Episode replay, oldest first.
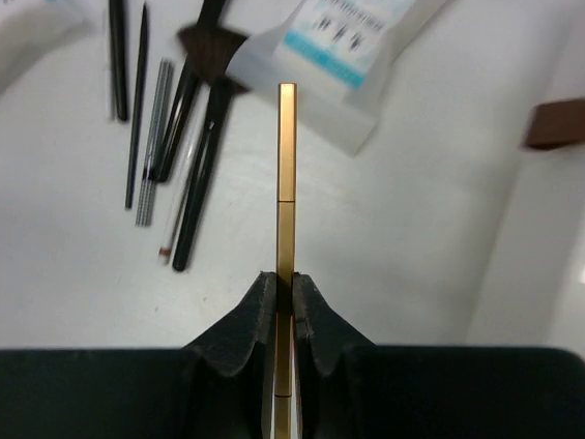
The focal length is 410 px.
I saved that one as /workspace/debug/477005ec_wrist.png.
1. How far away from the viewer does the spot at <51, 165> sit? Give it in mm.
about 320 millimeters
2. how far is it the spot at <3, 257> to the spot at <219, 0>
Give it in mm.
about 265 millimeters
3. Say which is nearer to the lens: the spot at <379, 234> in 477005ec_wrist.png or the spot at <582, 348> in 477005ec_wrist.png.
the spot at <582, 348> in 477005ec_wrist.png
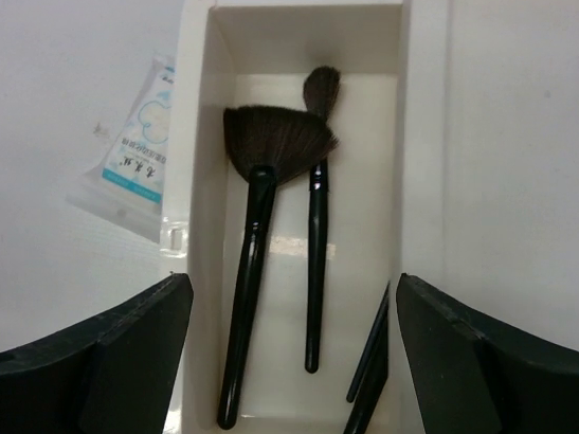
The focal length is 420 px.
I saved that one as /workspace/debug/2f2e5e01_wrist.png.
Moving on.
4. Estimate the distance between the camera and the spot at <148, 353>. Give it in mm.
about 107 millimeters
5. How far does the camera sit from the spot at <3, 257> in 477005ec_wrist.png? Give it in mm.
about 321 millimeters
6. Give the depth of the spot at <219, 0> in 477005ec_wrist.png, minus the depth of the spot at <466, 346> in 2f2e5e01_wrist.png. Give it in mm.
219 millimeters
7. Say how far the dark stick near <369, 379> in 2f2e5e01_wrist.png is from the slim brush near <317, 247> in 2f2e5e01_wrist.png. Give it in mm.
about 76 millimeters
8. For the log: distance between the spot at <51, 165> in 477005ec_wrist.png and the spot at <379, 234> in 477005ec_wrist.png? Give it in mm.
about 263 millimeters
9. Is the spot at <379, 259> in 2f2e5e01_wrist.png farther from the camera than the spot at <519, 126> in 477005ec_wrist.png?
no
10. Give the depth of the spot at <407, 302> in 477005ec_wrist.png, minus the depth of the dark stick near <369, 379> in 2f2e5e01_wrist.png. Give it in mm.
82 millimeters
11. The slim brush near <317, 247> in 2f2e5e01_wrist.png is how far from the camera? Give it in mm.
about 238 millimeters
